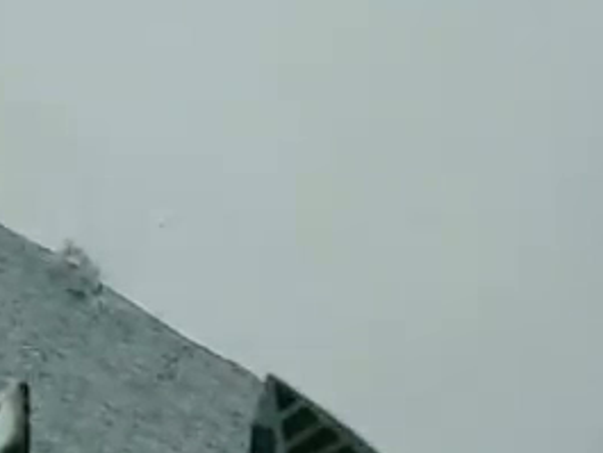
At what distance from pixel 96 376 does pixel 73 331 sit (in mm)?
36

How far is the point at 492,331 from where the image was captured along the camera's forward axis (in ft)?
1.615

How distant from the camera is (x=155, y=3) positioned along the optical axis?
48.7 centimetres

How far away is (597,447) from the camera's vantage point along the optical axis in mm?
496

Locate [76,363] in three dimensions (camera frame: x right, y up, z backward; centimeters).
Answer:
(-10.2, -6.2, -45.8)

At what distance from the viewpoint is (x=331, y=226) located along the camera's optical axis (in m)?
0.497

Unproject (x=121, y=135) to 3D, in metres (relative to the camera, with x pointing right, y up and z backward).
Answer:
(-0.090, 0.046, -0.509)

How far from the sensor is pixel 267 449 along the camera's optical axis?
0.126 m

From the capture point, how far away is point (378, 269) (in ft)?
1.630

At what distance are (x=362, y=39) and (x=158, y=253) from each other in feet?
0.488

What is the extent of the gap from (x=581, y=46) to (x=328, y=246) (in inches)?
5.52

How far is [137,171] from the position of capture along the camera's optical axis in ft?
1.682

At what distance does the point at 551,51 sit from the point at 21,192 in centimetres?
26.9

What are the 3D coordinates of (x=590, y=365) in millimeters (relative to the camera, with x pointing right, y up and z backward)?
(128, -63, -486)

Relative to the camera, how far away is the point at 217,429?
0.465m

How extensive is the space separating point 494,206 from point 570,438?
11.5 cm

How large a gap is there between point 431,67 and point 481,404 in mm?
161

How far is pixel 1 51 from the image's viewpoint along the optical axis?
1.683 ft
